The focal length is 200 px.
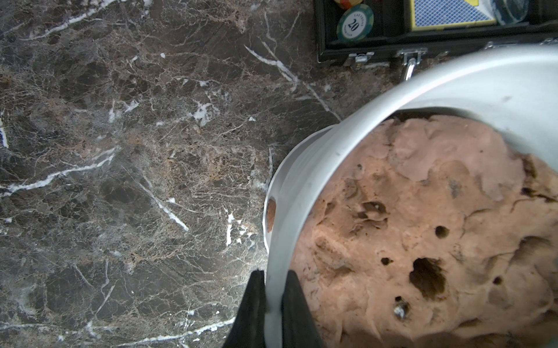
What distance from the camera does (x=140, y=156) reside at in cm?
25.2

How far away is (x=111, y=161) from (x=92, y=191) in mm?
45

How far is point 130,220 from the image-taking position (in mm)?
254

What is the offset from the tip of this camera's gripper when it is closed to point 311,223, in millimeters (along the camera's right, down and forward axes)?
(22, -20, 19)

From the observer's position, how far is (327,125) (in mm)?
245

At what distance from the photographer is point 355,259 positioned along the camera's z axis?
4.50 inches

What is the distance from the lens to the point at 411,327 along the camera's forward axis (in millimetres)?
116

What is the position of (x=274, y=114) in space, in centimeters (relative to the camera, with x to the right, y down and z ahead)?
(0.0, -6.4, 24.7)

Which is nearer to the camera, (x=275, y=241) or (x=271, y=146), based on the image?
(x=275, y=241)

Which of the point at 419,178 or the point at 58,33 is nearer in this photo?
the point at 419,178

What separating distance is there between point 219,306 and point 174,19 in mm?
349

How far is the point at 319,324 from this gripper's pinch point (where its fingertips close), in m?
0.046

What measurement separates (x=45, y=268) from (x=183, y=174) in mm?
221

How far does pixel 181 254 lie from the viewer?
0.832 feet

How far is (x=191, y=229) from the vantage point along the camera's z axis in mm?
252

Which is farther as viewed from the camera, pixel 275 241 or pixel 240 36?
pixel 240 36

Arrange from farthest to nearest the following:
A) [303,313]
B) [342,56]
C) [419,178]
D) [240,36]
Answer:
[240,36] > [342,56] > [419,178] > [303,313]

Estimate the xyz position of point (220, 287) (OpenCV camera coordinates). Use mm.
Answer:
(-70, 145, 254)

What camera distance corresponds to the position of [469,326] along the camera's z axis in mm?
113

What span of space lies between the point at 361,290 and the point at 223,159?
19.4 cm

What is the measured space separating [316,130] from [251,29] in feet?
0.472

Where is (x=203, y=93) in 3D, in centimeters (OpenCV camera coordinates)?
(-9.0, -8.9, 24.8)

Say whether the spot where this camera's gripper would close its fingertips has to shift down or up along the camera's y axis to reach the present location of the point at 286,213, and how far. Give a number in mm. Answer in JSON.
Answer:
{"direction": "up", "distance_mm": 33}

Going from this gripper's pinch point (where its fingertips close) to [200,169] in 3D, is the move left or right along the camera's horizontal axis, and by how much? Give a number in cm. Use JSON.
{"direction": "left", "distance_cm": 9.5}

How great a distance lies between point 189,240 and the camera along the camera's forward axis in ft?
0.830

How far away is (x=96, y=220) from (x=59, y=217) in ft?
0.165

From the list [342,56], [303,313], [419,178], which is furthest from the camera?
[342,56]
